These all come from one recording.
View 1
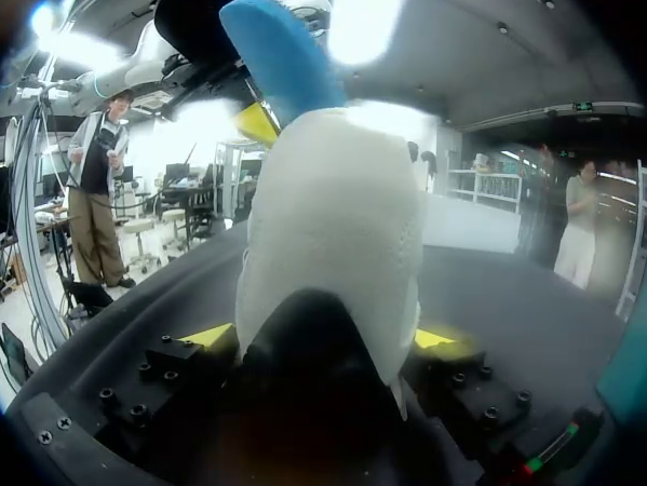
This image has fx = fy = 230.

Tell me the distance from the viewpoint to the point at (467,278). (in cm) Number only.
26.0
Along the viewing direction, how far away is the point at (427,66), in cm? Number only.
282.7
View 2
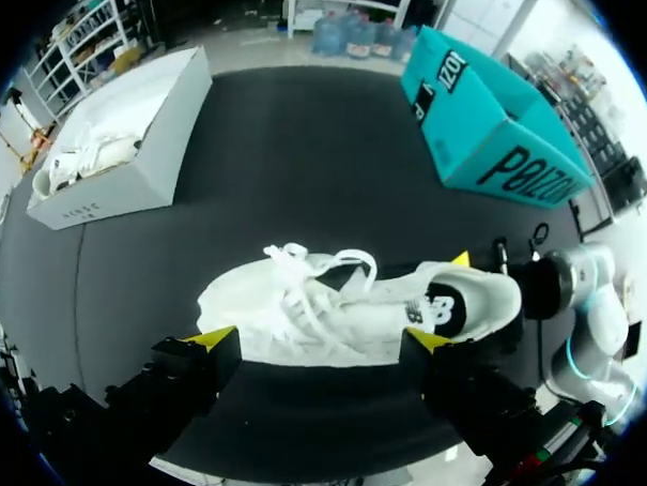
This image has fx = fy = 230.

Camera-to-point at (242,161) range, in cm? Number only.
27.9
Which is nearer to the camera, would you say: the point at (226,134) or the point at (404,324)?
point at (404,324)
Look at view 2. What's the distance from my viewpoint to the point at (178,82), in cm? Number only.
21.4
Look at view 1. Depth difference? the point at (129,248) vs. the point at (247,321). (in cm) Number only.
200.5
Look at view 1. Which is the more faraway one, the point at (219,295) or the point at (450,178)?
point at (450,178)
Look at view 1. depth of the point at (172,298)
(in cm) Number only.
16.0
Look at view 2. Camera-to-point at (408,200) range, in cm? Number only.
28.6
